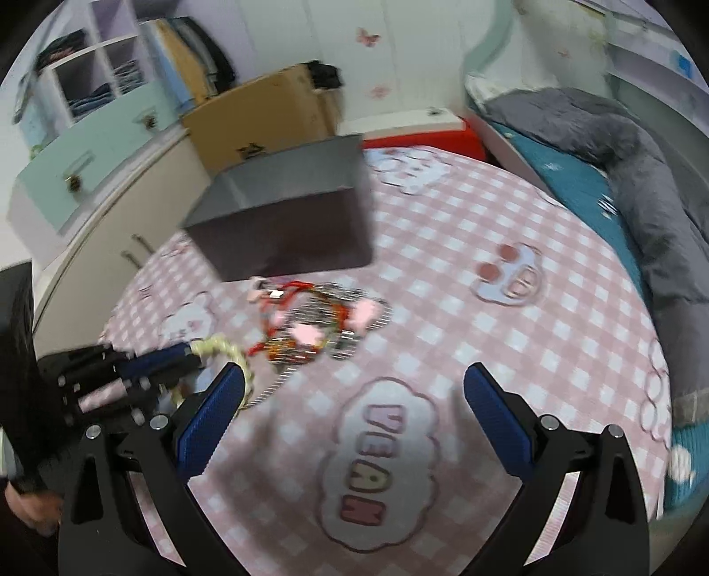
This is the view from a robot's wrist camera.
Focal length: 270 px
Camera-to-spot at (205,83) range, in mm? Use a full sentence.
The camera is separated from the spot at (205,83) by 825 millimeters.
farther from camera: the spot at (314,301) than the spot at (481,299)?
yes
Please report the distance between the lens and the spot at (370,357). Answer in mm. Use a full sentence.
The distance from the camera to the spot at (370,357) is 157 millimeters.
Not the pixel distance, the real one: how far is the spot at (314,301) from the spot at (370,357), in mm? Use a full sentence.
In the real scene, the spot at (314,301) and the spot at (370,357) are separated by 59 millimeters, point to point.
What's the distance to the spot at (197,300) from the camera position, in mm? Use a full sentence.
Looking through the camera, the spot at (197,300) is about 225 millimeters away.
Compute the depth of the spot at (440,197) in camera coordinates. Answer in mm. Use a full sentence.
The picture puts the spot at (440,197) at a depth of 230 millimeters.
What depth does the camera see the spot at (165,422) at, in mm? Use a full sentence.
Measured from the camera, the spot at (165,422) is 62 millimeters away.
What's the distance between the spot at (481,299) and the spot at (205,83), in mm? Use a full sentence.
From the spot at (481,299) to the spot at (205,83) it is 1357 millimeters.
